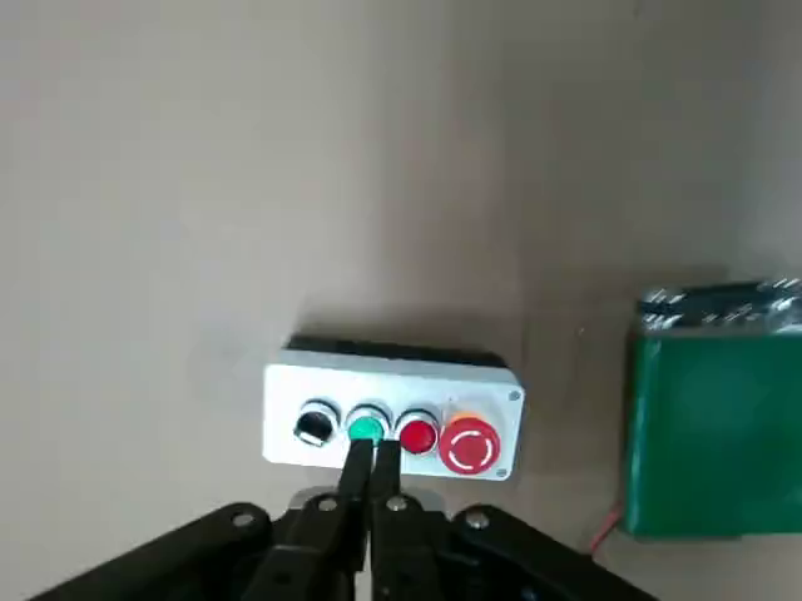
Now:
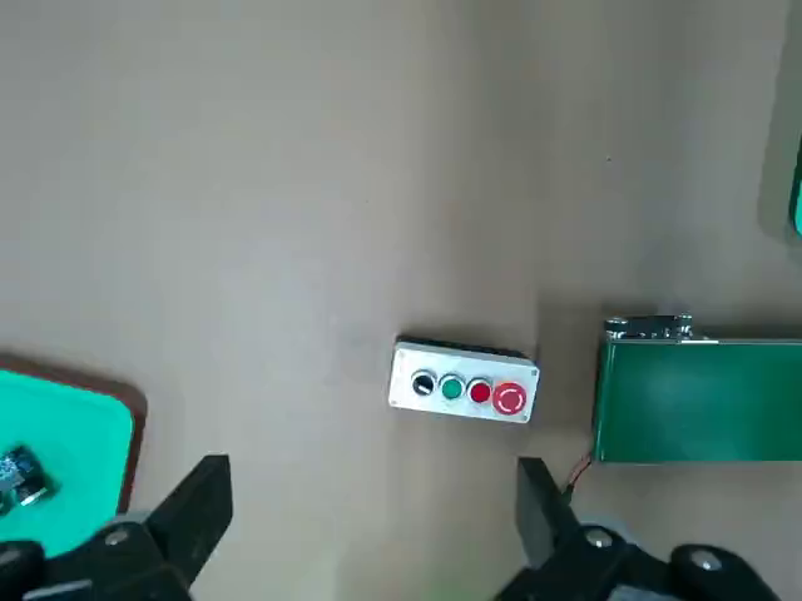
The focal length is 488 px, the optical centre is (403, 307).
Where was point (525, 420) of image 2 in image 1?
[504, 475]
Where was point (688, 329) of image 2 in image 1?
[788, 307]
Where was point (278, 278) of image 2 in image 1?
[83, 252]
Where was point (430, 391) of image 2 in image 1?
[324, 439]
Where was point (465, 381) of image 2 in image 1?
[391, 417]
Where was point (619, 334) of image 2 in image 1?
[668, 321]
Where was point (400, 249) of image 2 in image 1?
[280, 192]
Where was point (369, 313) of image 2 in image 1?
[239, 302]
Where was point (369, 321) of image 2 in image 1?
[241, 315]
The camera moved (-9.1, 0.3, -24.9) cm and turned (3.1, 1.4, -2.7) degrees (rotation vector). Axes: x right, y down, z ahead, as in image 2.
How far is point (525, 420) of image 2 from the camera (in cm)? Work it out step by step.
In image 1: (504, 475)
Lens distortion: small
Without the rotation = (504, 475) rotated by (-3.1, -1.4, 2.7) degrees = (485, 509)
Parallax in y = 509 − 420 = 89 px
Pixels from centre = 509 − 307 = 202 px
Depth = (focal length × move down − pixels from centre × move ahead) / parallax = (488 × 0.3 − 202 × (-24.9)) / 89 = (146.4 − (-5029.8)) / 89 = 5176.2 / 89 = 58.2 cm
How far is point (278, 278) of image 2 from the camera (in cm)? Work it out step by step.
In image 1: (83, 252)
Lens distortion: small
Without the rotation = (83, 252) rotated by (-3.1, -1.4, 2.7) degrees = (70, 262)
Parallax in x = 70 − 278 = -208 px
Pixels from centre = 70 − 403 = -333 px
Depth = (focal length × move right − pixels from centre × move ahead) / parallax = (488 × (-9.1) − (-333) × (-24.9)) / (-208) = (-4440.8 − 8291.7) / (-208) = -12732.5 / (-208) = 61.2 cm
